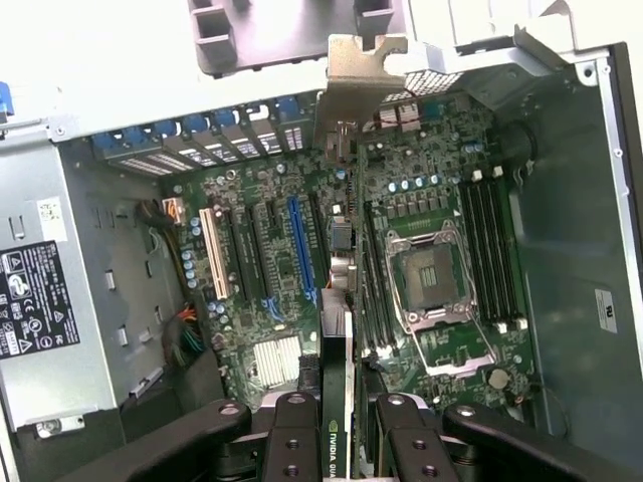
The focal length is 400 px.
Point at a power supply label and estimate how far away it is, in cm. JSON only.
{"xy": [35, 299], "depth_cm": 23.7}
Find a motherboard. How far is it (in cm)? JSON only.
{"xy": [266, 250], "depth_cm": 38.3}
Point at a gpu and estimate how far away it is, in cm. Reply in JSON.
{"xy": [338, 387], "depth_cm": 12.8}
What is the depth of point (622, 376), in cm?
26.6
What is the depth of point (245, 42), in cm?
38.9
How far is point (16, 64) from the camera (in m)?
0.387
